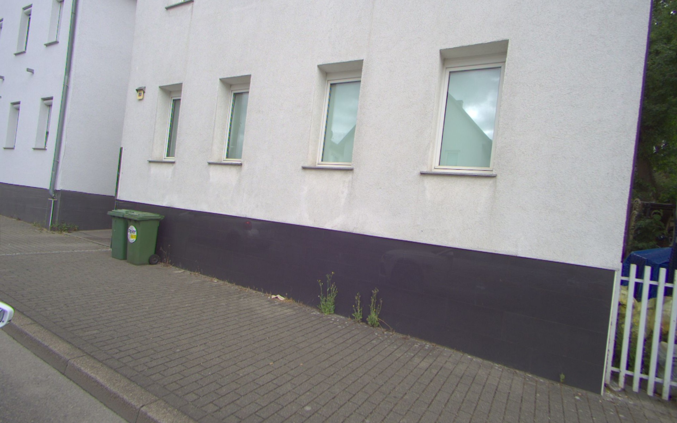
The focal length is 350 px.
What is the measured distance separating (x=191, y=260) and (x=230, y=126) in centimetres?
247

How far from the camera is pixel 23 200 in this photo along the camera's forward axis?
10378 millimetres

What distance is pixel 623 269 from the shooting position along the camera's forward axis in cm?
333

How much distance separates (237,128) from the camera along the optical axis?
21.9 ft

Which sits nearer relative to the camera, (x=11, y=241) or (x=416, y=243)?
(x=416, y=243)

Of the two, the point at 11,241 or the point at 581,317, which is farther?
the point at 11,241

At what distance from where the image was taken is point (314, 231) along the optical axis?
5.04 metres

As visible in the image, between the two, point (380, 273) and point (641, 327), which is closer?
point (641, 327)

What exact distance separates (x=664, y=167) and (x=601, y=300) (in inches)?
473

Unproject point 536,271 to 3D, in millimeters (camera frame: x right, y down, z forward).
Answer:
(2048, 509, 3636)

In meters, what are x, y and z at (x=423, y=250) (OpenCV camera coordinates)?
(1.02, 0.34, 4.25)

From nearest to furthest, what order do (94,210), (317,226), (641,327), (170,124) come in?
(641,327)
(317,226)
(170,124)
(94,210)

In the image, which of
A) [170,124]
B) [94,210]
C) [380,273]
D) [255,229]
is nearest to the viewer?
[380,273]

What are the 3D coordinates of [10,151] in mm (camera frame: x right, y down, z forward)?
(-10392, -2116, 10966)

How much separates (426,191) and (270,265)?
8.63 feet

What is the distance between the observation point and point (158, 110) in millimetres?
7199

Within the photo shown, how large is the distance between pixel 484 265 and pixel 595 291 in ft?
3.36

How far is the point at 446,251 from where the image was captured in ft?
13.4

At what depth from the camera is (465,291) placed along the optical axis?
3949 mm

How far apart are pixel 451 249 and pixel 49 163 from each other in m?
11.0

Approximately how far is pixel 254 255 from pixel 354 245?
1.77 m

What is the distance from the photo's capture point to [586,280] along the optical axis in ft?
11.3

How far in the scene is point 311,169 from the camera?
514cm
